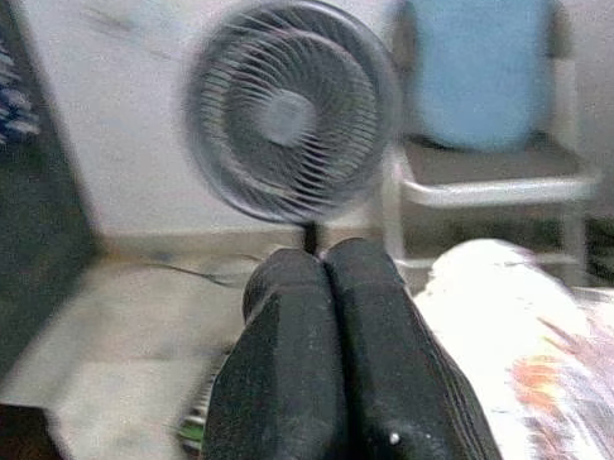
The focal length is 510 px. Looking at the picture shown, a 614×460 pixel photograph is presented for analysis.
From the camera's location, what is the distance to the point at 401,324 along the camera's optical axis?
69 millimetres

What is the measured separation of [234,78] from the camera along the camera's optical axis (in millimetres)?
584

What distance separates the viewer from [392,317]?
70 millimetres

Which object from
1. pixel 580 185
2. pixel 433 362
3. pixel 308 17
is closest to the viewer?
pixel 433 362

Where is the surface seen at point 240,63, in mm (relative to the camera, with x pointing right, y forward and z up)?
(-75, 579, 187)

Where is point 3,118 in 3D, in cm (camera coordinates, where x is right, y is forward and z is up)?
(-65.1, 106.9, 23.9)

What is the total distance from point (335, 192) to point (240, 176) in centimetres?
11.5

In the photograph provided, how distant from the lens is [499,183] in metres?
0.979

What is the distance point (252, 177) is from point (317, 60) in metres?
0.154

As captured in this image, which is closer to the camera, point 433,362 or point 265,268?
point 433,362

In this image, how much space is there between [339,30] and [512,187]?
0.547m

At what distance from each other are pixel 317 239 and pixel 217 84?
280mm

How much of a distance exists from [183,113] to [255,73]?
9.5cm

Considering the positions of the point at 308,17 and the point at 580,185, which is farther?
the point at 580,185

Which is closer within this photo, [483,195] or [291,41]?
[291,41]

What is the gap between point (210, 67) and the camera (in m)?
0.579

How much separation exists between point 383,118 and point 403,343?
1.768 ft

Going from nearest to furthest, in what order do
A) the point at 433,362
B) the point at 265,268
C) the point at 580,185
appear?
the point at 433,362 < the point at 265,268 < the point at 580,185

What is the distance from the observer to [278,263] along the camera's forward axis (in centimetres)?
8.9

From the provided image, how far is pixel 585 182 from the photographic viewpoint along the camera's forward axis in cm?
95.6

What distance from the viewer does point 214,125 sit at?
1.971 ft

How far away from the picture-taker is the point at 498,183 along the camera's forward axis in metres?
0.979

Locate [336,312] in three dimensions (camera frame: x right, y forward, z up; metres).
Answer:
(0.004, 0.077, -0.012)
